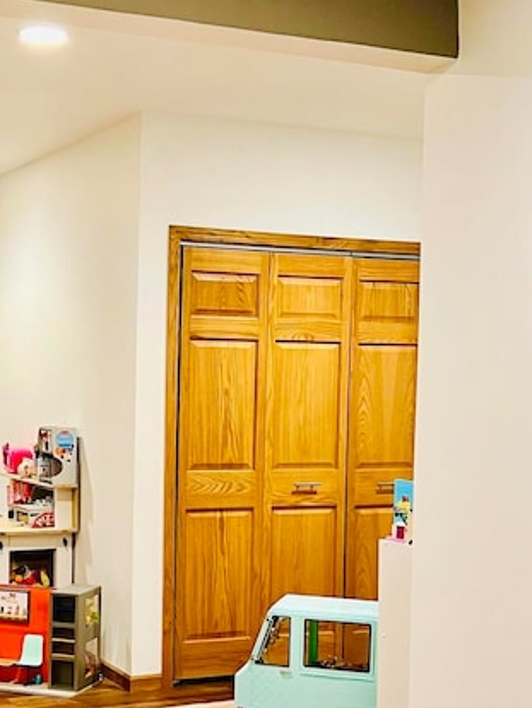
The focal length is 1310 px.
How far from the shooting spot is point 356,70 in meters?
4.84

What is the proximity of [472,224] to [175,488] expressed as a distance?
8.13 ft

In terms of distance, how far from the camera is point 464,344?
3603 mm

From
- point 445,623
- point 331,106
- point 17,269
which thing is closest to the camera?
point 445,623

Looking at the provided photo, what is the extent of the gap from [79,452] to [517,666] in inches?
127

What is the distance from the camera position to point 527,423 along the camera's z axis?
3336 mm

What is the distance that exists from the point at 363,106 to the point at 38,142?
5.57 ft

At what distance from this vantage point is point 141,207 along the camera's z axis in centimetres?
561

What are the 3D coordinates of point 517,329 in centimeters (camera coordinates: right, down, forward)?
(64, -6, 340)

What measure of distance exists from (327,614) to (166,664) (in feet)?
3.36

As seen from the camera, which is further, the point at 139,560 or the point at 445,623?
the point at 139,560

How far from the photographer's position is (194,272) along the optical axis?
227 inches

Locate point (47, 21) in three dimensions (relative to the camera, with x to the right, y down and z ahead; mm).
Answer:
(-542, -820, 3263)

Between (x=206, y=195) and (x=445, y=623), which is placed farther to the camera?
(x=206, y=195)

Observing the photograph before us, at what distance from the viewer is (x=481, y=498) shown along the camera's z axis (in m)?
3.50

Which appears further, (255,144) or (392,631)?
(255,144)

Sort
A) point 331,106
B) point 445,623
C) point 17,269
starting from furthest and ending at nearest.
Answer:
point 17,269 → point 331,106 → point 445,623

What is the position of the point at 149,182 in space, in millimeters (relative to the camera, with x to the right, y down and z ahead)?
(-498, -732, 5630)

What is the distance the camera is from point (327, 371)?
6.15 meters

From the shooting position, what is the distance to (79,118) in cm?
577

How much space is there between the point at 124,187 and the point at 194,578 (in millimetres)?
1753

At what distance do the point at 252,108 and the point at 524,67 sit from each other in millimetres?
2289

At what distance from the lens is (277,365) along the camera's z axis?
600cm
